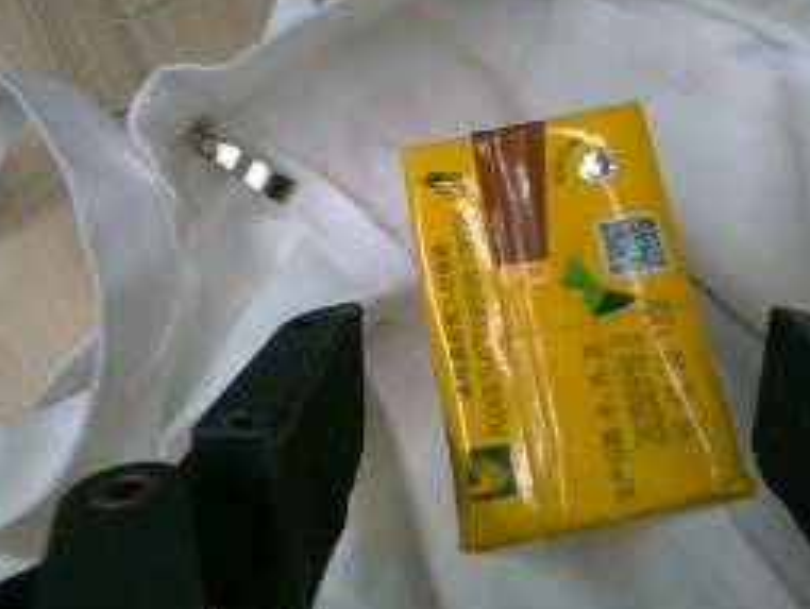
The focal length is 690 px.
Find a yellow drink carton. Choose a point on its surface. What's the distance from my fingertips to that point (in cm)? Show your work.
Where the fingertips would meet: pixel (547, 353), depth: about 11.2 cm
Yellow drink carton: pixel (591, 435), depth: about 9.9 cm
Forward = object depth - fingertip depth = 9.9 - 11.2 = -1.3 cm
Right of the fingertips: about 0.5 cm
Down from the fingertips: about 1.1 cm
Straight-line distance = sqrt(forward^2 + right^2 + down^2) = sqrt((-1.3)^2 + 0.5^2 + 1.1^2) = 1.8 cm
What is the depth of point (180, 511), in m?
0.061
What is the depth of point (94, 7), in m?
0.270
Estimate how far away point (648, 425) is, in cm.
9.8
